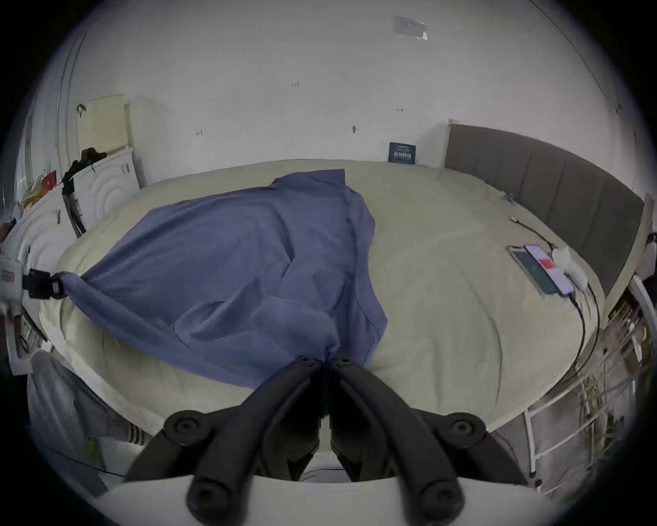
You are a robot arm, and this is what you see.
**what depth is point (311, 103) at**
850 mm

**what is distance of point (408, 150) to the camera**
1010 mm

**closer one? point (454, 132) / point (268, 236)**
Point (268, 236)

**What's the depth of point (278, 269) in this frame?**
220 mm

**the depth at point (224, 153)?**
989 mm

**camera to point (447, 291) distance pls**
216 mm

**how far is point (278, 269) from point (268, 236) in real life**
72 mm

